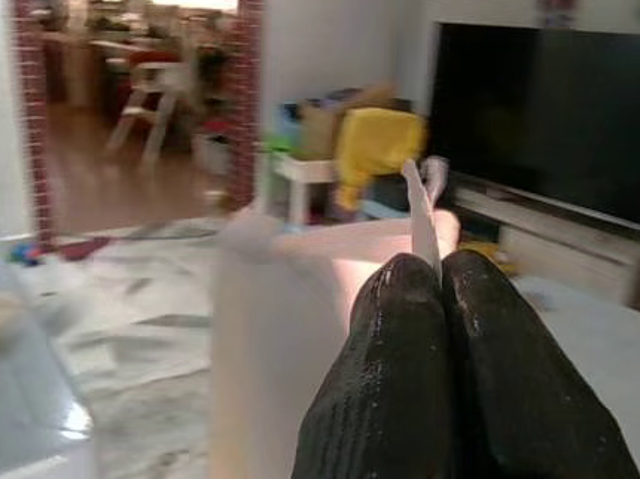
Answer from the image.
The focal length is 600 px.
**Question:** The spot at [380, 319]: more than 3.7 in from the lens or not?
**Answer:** nope

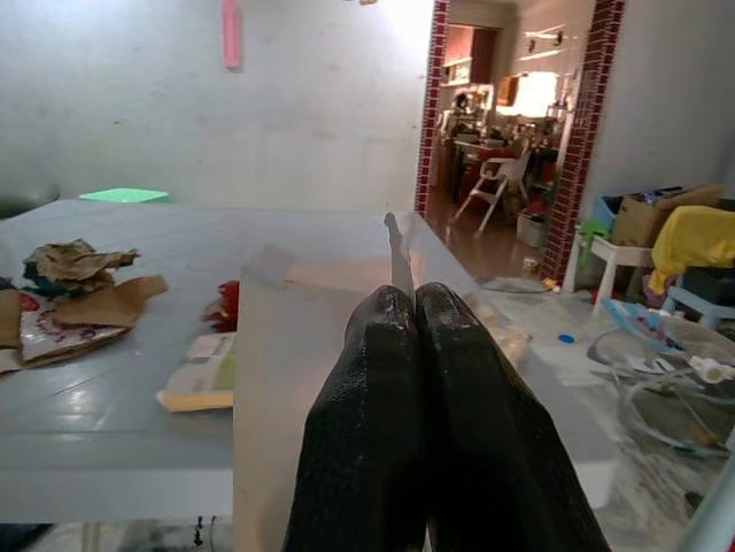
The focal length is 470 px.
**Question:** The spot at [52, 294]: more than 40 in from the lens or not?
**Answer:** nope

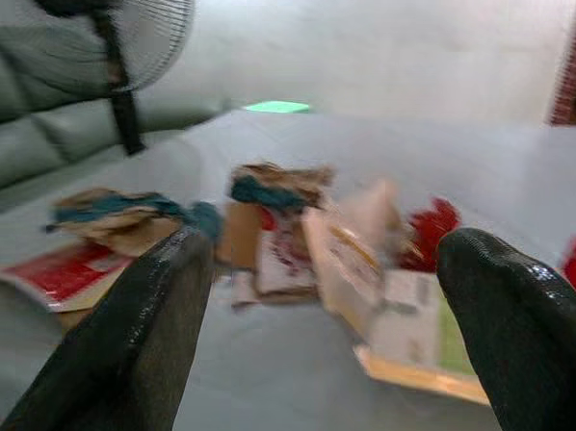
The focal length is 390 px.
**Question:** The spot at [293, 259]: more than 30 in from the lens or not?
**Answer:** nope

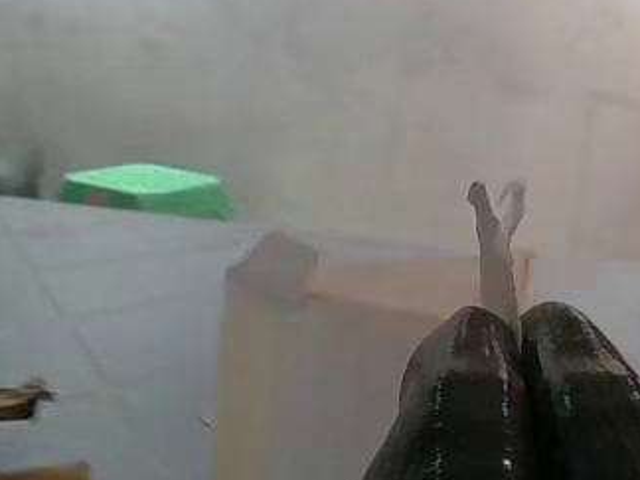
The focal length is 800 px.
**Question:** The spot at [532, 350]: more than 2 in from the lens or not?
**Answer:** yep

